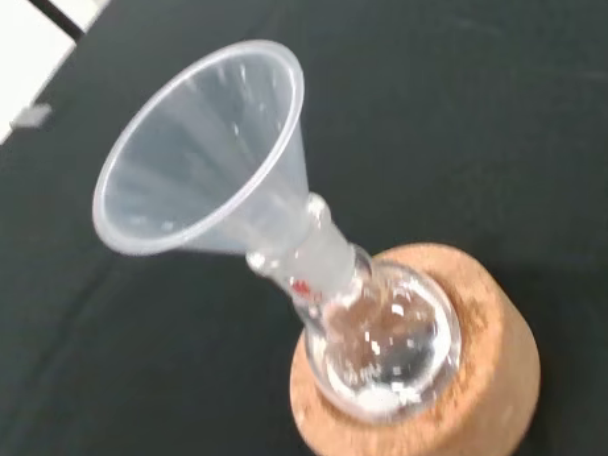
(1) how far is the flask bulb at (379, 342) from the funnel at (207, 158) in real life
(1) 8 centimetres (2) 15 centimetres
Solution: (1) 8 centimetres
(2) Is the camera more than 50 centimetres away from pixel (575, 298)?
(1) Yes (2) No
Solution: (2) No
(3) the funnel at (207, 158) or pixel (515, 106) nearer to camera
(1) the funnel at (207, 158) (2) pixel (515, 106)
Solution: (1) the funnel at (207, 158)
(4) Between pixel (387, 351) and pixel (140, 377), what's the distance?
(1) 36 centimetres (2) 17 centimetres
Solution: (2) 17 centimetres
